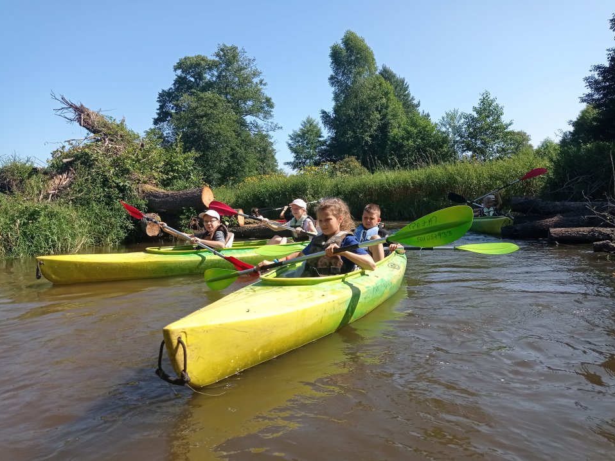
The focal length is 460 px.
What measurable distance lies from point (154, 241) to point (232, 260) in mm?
7959

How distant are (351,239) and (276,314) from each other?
1.21 metres

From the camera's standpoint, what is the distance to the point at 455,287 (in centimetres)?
560

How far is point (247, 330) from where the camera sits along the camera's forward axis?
295 cm

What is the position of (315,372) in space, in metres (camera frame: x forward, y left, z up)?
(3.13, -0.06, -0.97)

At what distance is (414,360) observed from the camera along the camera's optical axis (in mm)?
3294

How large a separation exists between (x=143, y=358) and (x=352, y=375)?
1592 mm

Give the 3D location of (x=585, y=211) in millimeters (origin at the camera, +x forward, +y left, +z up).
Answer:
(9574, -5806, 396)

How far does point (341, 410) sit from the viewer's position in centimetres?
257

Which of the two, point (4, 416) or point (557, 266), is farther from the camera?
point (557, 266)

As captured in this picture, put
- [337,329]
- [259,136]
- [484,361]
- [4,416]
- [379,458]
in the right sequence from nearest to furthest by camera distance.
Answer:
[379,458] → [4,416] → [484,361] → [337,329] → [259,136]

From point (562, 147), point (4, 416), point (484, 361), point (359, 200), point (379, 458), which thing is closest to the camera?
point (379, 458)

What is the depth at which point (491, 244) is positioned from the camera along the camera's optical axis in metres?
4.98

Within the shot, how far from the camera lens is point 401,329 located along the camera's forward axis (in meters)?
4.04

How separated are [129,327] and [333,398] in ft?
7.95

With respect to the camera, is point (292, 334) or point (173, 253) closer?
point (292, 334)

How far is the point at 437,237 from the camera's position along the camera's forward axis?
166 inches

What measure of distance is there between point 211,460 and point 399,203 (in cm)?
1363

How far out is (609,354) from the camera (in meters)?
3.25

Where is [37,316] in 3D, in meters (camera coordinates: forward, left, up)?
(4.81, 2.83, -0.90)

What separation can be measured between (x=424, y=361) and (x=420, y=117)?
3411cm

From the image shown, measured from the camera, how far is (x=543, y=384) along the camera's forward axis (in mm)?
2804

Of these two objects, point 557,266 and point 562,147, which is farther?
point 562,147
